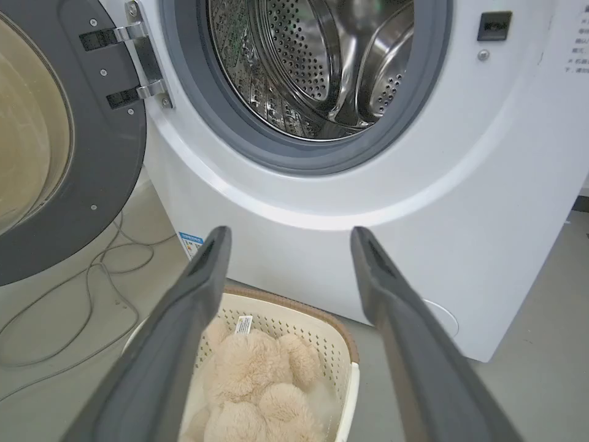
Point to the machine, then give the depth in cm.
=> x=507, y=184, 29.4 cm
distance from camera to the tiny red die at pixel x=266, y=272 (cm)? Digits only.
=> Not in view.
